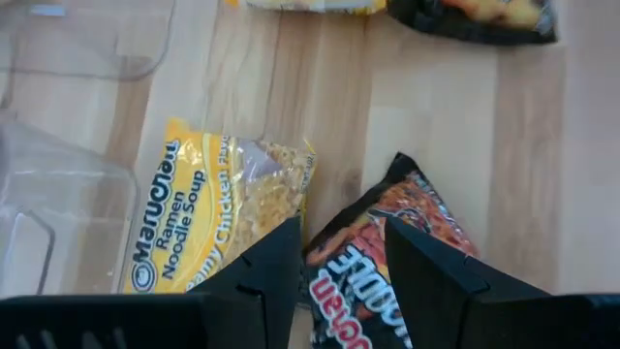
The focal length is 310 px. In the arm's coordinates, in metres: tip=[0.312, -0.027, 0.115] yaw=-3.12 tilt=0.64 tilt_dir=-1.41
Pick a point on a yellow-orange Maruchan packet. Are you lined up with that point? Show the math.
Yellow-orange Maruchan packet: at (227, 190)
Going straight down, the gripper lands at: (344, 246)
Error right in the image ~ -0.073 m
Error up in the image ~ 0.036 m
Image right, in the arm's axes = (cos(yaw), sin(yaw)) = (cos(-3.12), sin(-3.12)) = (-1.000, -0.022)
Image up, in the arm's axes = (-sin(yaw), cos(yaw)) = (0.022, -1.000)
Move = error right * image right + error up * image up = -0.073 * (-1.000, -0.022) + 0.036 * (0.022, -1.000) = (0.074, -0.034) m
New position = tip + move = (0.312, -0.027) + (0.074, -0.034) = (0.386, -0.061) m
Distance to move = sqrt(0.074**2 + (-0.034)**2) = 0.081 m
Lined up (within 0.02 m)? 0.081 >= 0.02, so no
